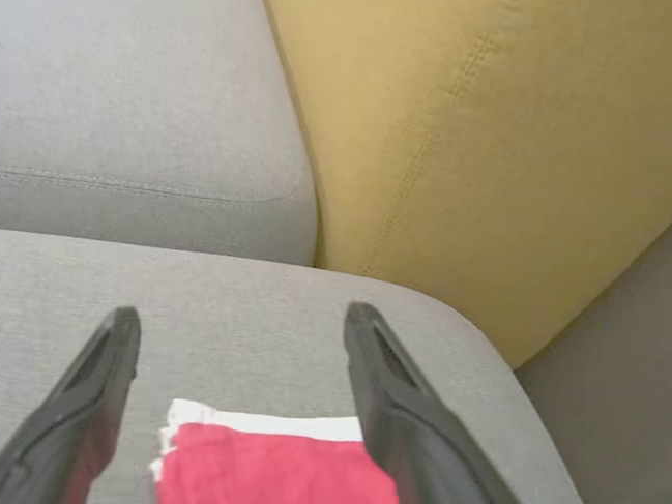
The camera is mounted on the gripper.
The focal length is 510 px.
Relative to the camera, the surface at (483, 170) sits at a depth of 46.1 centimetres.
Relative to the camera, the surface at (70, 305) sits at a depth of 28.0 centimetres.
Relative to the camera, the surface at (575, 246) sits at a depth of 53.8 centimetres.
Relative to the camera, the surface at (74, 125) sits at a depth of 44.9 centimetres.
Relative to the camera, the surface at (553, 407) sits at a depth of 69.1 centimetres.
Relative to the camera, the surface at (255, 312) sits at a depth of 33.5 centimetres.
